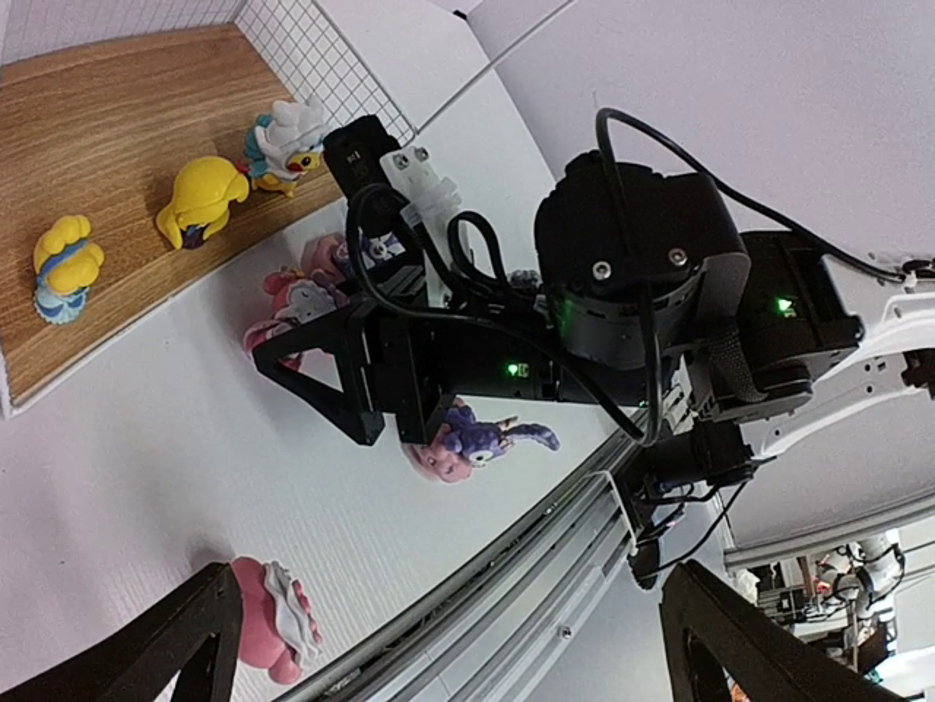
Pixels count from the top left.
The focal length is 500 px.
<question>If I poke the right side of the pink toy figurine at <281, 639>, as seen in the image, does it move closer to the pink hatted toy at <465, 442>?
(A) no
(B) yes</question>
<answer>(A) no</answer>
<question>Compared with panning left, does panning the camera right carry less or more chance of the pink toy figurine blocking the middle of the view?
(A) less
(B) more</question>
<answer>(A) less</answer>
<question>After a left-right mirror of this image, would the small yellow toy at <209, 182> sit in the right or left half?
(A) left
(B) right</question>
<answer>(B) right</answer>
<question>If the camera fired its flash, would the pink hatted toy at <465, 442> catch more of that light than the pink toy figurine?
(A) yes
(B) no</question>
<answer>(B) no</answer>
<question>To drag the small yellow toy at <209, 182> away from the pink hatted toy at <465, 442>, should I pull it leftward in the picture?
(A) yes
(B) no</question>
<answer>(A) yes</answer>
<question>If a second camera were placed far out along the first camera's view direction, facing back at it, which object would it see as closer, the pink hatted toy at <465, 442> or the pink toy figurine?
(A) the pink toy figurine
(B) the pink hatted toy</question>
<answer>(B) the pink hatted toy</answer>
